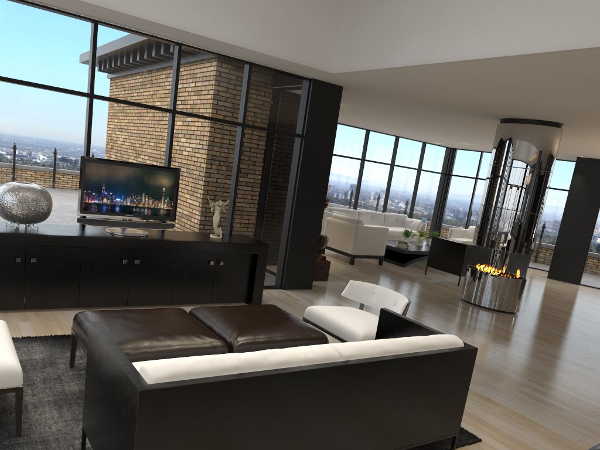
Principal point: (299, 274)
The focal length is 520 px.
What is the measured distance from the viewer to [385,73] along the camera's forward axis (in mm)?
5491

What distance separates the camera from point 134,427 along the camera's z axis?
1971 mm

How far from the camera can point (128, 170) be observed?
5099mm

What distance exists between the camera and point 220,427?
217cm

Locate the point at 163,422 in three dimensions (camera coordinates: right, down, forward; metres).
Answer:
(-0.53, 0.58, 2.02)

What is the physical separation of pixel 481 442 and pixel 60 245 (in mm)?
3830

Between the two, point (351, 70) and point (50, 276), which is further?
point (351, 70)

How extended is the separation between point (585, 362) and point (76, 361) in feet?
17.1

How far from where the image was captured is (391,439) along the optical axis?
284cm

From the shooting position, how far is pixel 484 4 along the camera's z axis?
429cm

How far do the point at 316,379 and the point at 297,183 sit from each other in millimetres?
4608

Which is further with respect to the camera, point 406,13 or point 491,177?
point 491,177

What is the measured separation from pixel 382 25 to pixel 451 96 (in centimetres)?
145

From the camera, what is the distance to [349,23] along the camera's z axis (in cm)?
569

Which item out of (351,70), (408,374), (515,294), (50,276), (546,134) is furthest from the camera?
(515,294)

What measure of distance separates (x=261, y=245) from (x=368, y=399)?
11.1 ft

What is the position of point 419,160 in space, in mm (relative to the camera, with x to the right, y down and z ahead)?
(3121, -2978, 13474)

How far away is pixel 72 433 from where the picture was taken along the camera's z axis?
288 centimetres

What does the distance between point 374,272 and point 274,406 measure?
7.20m

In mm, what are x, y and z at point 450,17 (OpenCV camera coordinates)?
(1332, -2272, 4568)

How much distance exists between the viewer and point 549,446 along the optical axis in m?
3.62

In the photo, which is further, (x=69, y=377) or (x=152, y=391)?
(x=69, y=377)

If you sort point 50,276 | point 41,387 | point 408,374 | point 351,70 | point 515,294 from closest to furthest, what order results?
point 408,374, point 41,387, point 50,276, point 351,70, point 515,294
